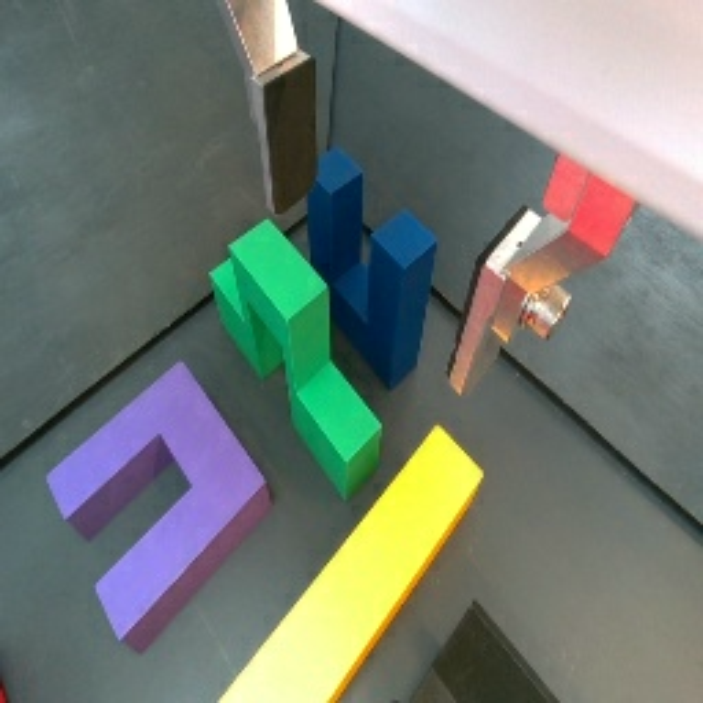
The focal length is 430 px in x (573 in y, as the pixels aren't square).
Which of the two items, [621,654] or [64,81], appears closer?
[621,654]

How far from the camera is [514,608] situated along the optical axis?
26.3 centimetres

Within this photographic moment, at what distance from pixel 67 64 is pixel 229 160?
12.3 centimetres

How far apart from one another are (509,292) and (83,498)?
0.265 m

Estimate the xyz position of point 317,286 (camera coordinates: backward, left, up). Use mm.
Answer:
(-250, 15, 29)

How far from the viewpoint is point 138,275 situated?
1.117 feet

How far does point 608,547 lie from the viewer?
280mm

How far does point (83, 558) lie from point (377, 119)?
360mm

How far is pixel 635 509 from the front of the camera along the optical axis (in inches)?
11.49

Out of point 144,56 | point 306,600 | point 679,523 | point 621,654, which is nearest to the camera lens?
point 306,600

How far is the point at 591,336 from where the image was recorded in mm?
313

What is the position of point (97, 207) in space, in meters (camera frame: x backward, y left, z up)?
(-0.322, 0.186, 0.084)

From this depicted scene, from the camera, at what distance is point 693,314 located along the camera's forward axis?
0.925 ft

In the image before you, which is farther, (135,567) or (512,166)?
(512,166)

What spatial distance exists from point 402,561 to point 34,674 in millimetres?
217

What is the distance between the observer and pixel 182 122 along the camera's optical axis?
350mm

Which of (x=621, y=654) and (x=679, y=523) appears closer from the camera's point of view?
(x=621, y=654)

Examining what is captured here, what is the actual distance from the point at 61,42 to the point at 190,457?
23.9 cm

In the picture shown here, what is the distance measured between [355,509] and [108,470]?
0.528 ft

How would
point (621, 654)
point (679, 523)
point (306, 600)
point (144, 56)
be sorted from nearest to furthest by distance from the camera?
1. point (306, 600)
2. point (621, 654)
3. point (679, 523)
4. point (144, 56)

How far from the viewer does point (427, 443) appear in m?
0.273

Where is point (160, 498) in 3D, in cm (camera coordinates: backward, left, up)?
(-29.5, 12.6, -7.5)

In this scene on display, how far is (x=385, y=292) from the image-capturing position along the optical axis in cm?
28.2
